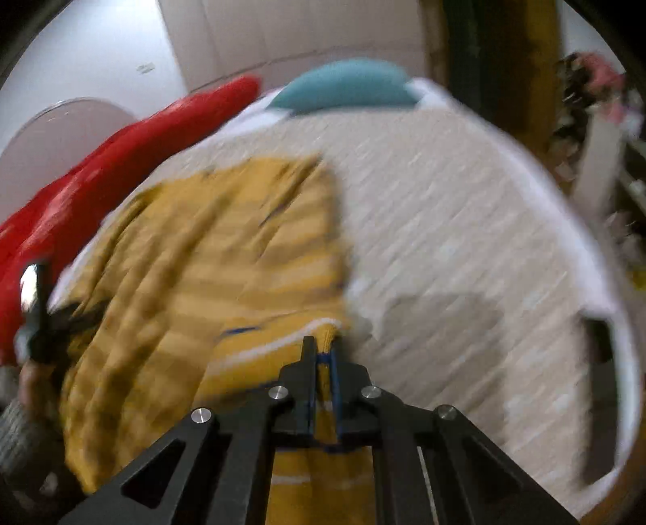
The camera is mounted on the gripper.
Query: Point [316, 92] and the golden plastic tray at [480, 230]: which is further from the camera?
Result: I can't find the golden plastic tray in this picture.
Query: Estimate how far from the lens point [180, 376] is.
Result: From the lens, point [180, 376] is about 163 millimetres away.
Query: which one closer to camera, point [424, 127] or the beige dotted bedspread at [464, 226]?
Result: Comparing point [424, 127] and the beige dotted bedspread at [464, 226], the smaller distance from the camera belongs to the beige dotted bedspread at [464, 226].
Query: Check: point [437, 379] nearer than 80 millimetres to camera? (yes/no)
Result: No.
